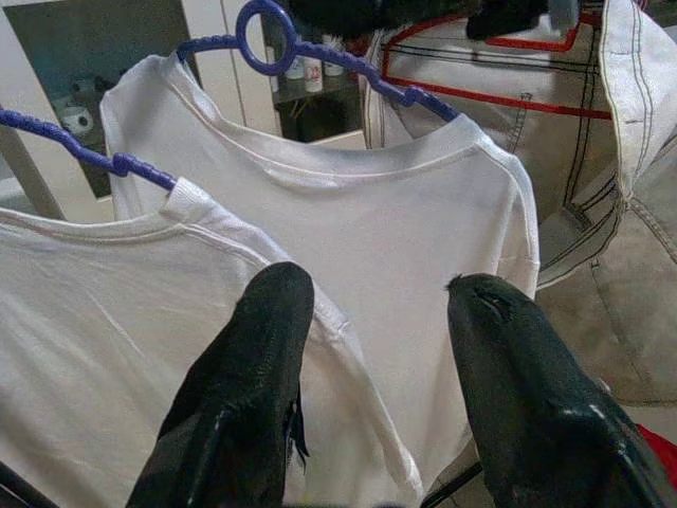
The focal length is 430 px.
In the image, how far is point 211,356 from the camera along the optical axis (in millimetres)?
71

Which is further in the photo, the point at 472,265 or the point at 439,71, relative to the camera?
the point at 439,71

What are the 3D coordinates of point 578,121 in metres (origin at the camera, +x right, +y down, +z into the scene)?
(0.246, -0.139, 0.435)

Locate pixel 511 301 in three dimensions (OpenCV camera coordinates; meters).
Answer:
(0.032, 0.009, 0.080)

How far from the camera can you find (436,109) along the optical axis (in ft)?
0.964

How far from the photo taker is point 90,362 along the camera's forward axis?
0.320 meters

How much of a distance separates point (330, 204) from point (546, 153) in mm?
287

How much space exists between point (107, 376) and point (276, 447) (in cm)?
31.5

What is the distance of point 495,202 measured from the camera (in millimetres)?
301

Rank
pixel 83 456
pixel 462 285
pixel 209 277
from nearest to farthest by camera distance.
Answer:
1. pixel 462 285
2. pixel 209 277
3. pixel 83 456

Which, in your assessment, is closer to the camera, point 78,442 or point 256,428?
point 256,428

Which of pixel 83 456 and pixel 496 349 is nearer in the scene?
pixel 496 349

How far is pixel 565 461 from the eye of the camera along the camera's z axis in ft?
0.197

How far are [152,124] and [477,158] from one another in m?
0.251

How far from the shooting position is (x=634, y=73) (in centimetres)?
34.9

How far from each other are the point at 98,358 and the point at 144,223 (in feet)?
0.455

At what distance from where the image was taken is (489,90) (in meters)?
0.462

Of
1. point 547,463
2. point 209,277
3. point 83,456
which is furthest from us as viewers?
point 83,456

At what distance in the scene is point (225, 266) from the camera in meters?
0.253

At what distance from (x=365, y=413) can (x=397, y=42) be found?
0.394m

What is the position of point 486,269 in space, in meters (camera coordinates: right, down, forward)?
(0.112, 0.010, 0.325)

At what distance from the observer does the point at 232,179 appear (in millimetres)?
339

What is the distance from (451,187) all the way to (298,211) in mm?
118
